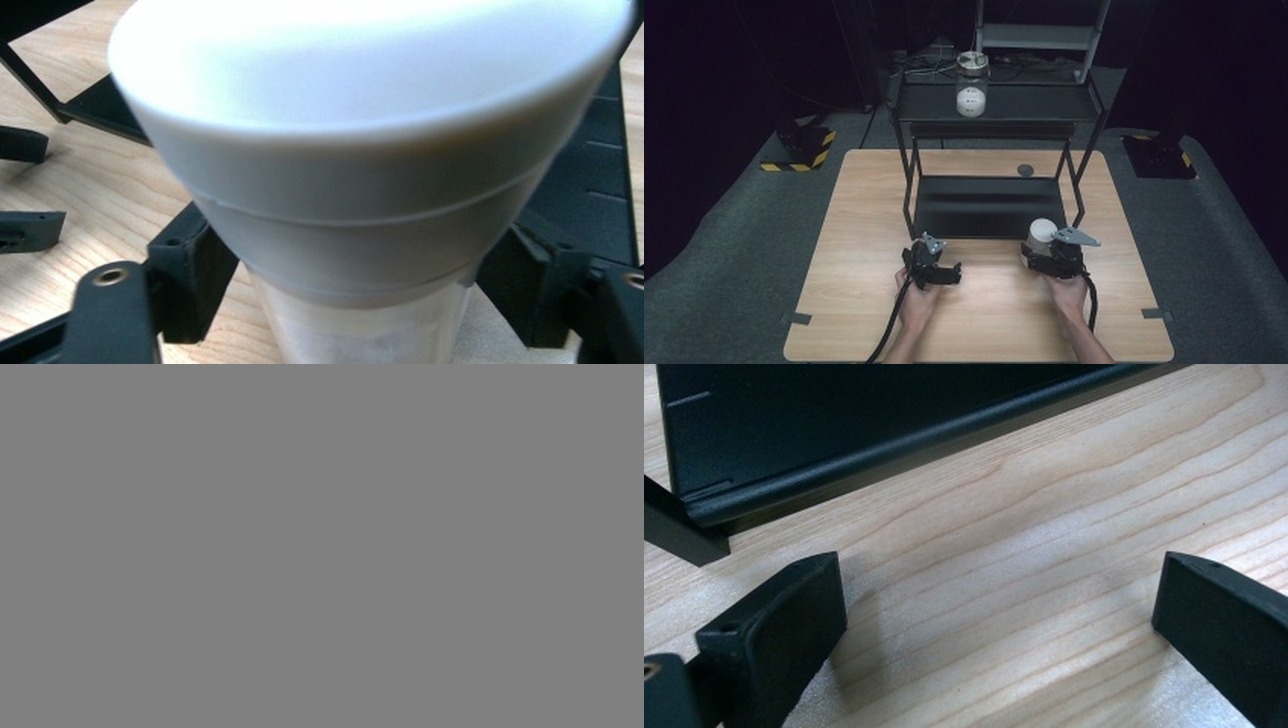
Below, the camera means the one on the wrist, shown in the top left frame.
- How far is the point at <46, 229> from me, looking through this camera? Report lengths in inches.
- Around 6.0 inches
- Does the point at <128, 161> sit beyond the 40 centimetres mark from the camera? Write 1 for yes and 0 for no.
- 0
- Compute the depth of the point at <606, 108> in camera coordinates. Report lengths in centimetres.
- Around 17.5 centimetres
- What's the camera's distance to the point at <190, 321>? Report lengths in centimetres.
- Around 6.8 centimetres
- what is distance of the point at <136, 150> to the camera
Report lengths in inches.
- Around 8.2 inches
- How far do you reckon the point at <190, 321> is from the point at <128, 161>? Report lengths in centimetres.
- Around 16.8 centimetres
